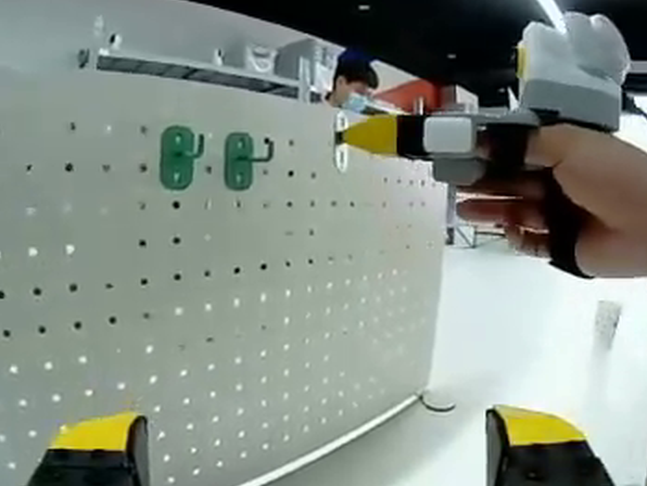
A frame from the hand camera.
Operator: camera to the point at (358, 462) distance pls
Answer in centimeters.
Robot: Estimated at 39.1 cm.
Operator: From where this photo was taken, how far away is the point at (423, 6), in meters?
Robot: It's 2.920 m away.
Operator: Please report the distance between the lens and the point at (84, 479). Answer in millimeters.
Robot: I'd estimate 59 mm.
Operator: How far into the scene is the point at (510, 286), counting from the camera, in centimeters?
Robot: Looks like 122.1 cm.
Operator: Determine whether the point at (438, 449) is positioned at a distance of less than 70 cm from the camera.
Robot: yes
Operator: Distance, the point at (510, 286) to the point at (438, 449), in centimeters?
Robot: The distance is about 95.6 cm.
